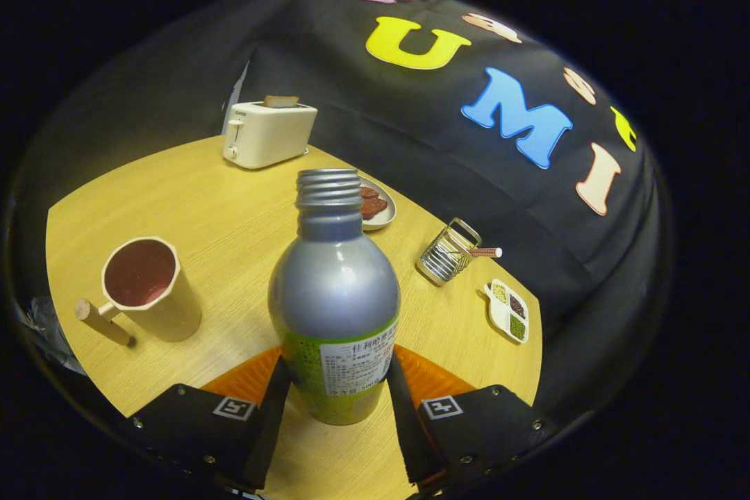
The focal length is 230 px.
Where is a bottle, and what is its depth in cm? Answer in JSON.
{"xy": [334, 298], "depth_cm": 8.1}
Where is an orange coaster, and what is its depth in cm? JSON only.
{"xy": [430, 375], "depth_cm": 9.9}
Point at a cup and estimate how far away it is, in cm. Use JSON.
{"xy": [151, 289], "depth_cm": 19.6}
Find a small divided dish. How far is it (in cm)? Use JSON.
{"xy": [507, 310], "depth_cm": 37.5}
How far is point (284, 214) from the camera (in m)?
0.385
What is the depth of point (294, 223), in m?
0.374
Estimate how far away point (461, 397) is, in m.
0.069
